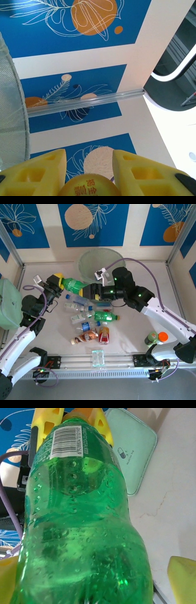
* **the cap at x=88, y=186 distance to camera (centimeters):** 7.2
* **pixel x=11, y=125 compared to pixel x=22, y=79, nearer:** pixel x=11, y=125
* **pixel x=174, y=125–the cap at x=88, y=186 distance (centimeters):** 253.9
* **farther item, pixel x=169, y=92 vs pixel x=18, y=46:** pixel x=169, y=92
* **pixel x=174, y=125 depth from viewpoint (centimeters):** 234.3
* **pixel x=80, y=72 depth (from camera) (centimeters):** 76.7
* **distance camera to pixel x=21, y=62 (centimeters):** 61.3
